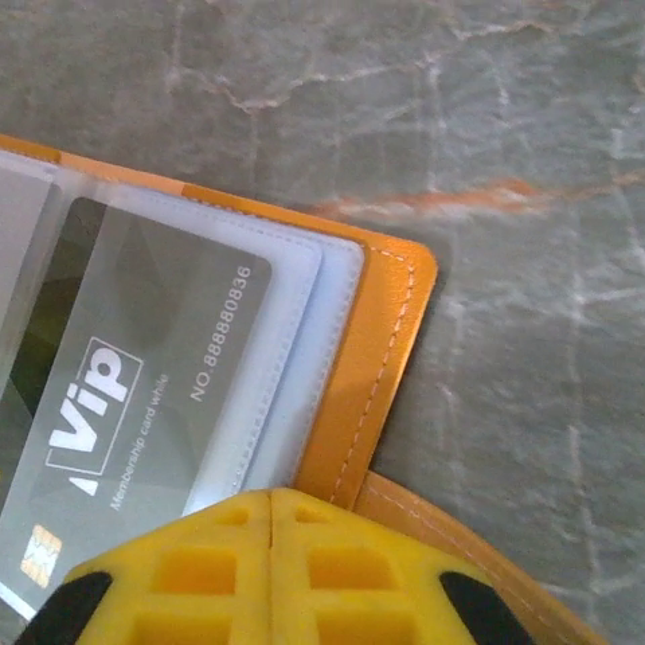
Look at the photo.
Measure how far the open card holder at (376,336) is from the gripper's fingertips. Answer in centimeters. Number only.

3.6

The credit card at (135,376), left or right of the fingertips, and how much in centimeters?

2.8 left

Does the hand have to go higher or lower in its camera image to point at the credit card at (135,376)?

up

